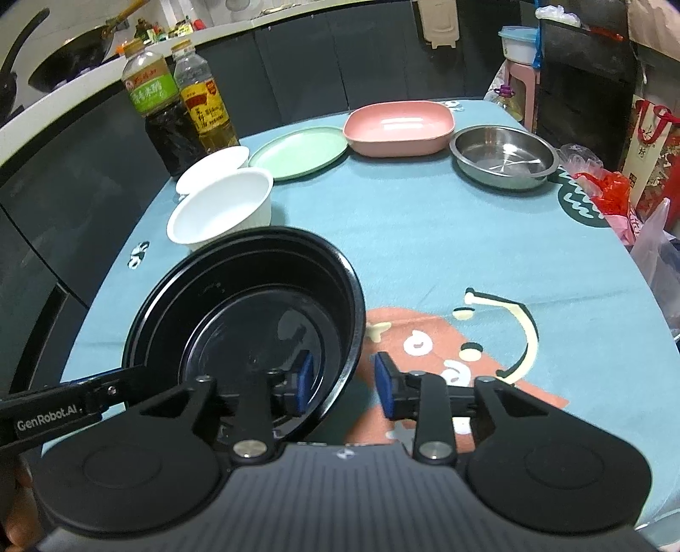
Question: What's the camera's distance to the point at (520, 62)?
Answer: The camera is 88.0 centimeters from the point at (520, 62).

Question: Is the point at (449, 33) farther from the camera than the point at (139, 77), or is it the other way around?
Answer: Farther: the point at (449, 33)

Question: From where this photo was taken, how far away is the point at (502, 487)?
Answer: Depth: 4.1 centimeters.

